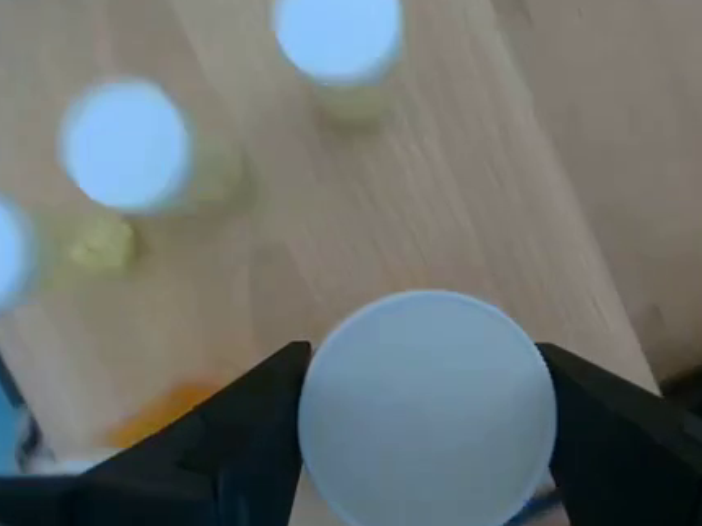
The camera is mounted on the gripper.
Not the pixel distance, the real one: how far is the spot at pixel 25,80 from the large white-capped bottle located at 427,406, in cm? 17.0 cm
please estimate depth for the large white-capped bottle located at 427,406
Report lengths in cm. 8.9 cm
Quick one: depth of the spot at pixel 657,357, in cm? 21.5 cm
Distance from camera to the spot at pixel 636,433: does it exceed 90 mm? No
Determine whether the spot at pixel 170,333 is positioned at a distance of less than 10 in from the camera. Yes
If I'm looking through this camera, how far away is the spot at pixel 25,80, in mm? 178 mm
